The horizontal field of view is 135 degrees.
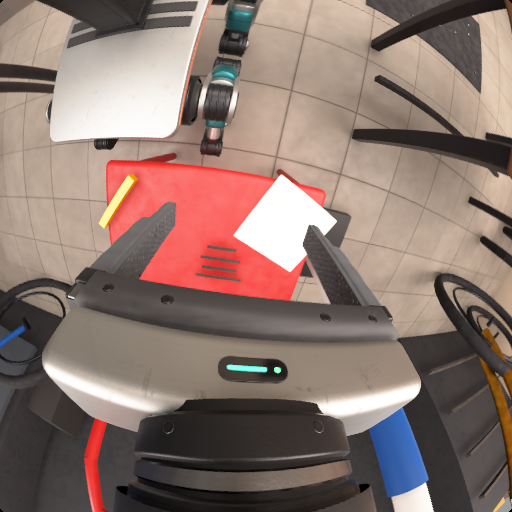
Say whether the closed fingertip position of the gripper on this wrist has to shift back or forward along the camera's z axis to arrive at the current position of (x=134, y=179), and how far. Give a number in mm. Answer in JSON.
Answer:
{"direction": "forward", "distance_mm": 204}

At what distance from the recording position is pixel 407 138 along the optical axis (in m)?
0.456

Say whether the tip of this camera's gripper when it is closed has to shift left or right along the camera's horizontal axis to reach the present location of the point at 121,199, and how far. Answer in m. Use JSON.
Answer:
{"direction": "left", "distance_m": 0.297}

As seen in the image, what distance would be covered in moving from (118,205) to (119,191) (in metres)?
0.037

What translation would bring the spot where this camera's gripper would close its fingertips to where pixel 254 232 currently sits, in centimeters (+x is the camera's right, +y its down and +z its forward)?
(1.0, -2.4, 29.9)

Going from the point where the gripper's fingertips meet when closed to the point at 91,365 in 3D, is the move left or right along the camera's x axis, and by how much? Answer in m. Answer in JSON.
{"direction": "left", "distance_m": 0.029}

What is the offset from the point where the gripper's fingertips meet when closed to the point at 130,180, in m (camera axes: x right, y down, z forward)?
(-0.264, -0.136, 0.198)

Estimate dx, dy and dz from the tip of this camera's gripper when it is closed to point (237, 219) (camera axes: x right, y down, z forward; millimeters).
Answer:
(-29, -53, 285)

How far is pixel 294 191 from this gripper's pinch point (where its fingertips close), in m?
0.294

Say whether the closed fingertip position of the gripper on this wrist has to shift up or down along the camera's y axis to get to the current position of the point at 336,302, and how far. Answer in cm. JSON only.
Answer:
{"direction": "down", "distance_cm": 6.2}

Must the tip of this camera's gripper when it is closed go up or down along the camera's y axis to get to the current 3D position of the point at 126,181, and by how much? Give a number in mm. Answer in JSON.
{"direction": "up", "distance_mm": 135}

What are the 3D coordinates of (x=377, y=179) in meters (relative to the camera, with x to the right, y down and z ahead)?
(0.586, -0.369, 0.889)

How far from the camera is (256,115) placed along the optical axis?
0.744 metres

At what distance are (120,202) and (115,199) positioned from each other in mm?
15

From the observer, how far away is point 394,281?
3.992ft

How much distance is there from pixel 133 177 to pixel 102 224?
0.153 m

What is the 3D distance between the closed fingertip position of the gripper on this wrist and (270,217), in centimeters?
29.2

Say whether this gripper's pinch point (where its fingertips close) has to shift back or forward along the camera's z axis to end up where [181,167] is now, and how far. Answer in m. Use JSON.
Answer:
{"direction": "forward", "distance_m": 0.219}

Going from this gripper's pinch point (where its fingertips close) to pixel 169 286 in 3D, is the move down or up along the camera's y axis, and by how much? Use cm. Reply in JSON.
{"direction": "down", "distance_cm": 4.2}

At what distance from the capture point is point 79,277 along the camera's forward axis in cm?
7.7
